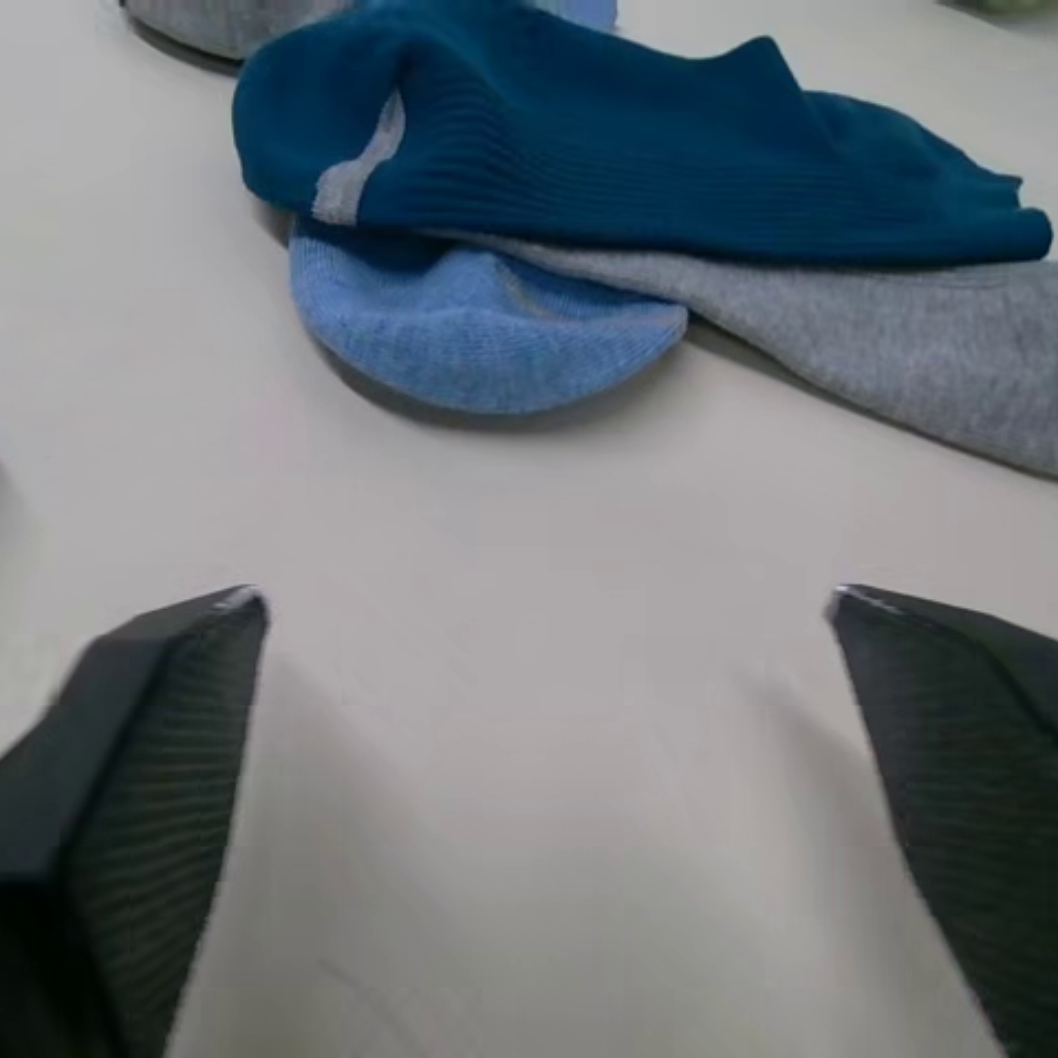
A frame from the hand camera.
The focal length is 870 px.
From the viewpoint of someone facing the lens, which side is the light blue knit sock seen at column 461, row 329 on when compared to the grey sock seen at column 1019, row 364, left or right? right
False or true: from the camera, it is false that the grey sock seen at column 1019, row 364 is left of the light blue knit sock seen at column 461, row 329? true
